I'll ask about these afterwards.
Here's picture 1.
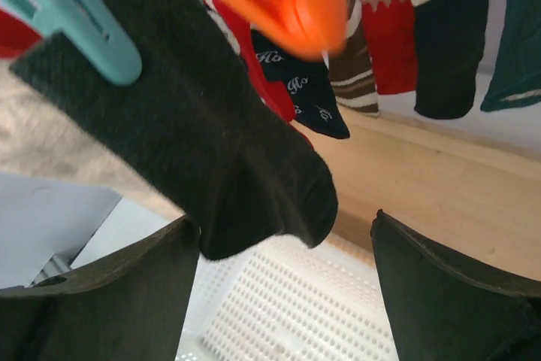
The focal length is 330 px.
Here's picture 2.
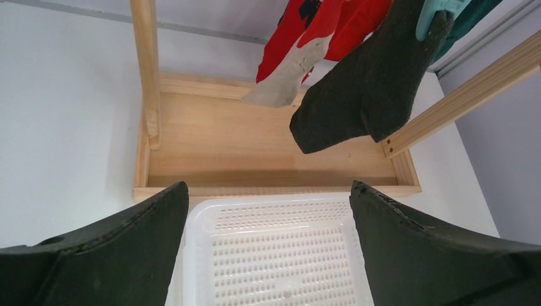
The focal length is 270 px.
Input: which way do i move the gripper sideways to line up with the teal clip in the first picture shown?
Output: left
